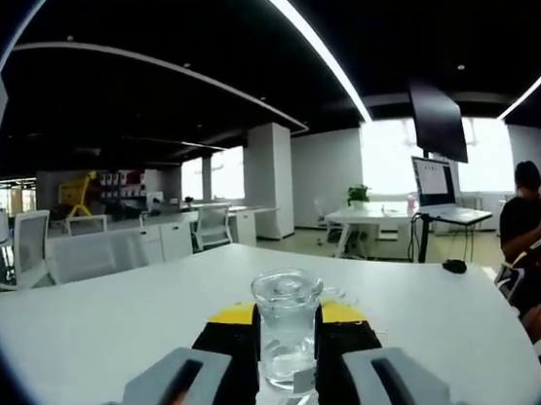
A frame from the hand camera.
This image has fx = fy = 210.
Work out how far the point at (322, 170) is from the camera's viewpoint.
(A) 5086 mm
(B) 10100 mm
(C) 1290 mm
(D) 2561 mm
A
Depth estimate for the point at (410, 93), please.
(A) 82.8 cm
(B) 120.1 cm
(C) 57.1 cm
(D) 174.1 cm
C
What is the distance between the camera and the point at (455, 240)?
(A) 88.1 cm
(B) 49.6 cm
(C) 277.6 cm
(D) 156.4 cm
C
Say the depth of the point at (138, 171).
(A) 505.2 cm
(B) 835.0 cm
A
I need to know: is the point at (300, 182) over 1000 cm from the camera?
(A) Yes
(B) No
B
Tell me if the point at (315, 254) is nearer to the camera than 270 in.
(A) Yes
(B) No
A
